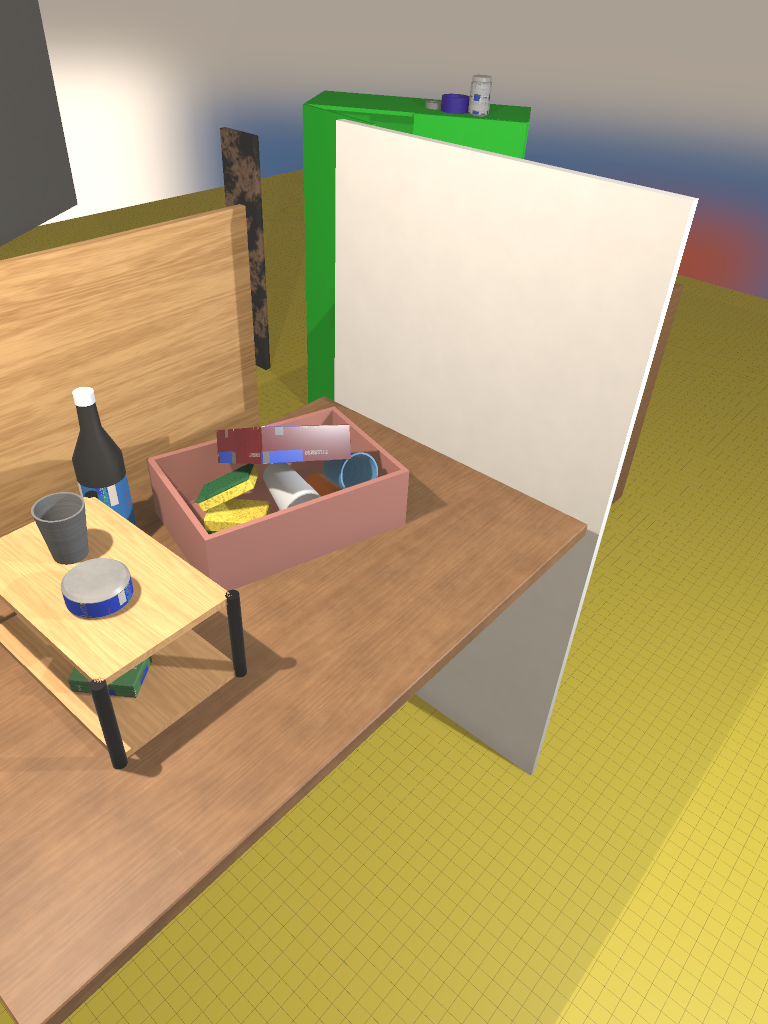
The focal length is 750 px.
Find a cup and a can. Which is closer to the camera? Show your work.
Cup: pixel (287, 486), depth ≈ 129.6 cm
Can: pixel (97, 588), depth ≈ 94.9 cm
Comparison: 94.9 < 129.6
Closer to the camera: can
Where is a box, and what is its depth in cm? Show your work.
Location: (284, 444)
Opposite edges: (282, 426), (284, 462)
Span in pixels = sqrt((284 - 282)^2 + (462 - 426)^2) = 36 px
Physical span ≈ 5.9 cm
Depth = focal length * physical span / span in pixels = 750 * 5.9 / 36 = 122.9 cm
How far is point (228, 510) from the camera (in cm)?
134.2
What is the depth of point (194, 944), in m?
1.602
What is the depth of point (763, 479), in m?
3.132
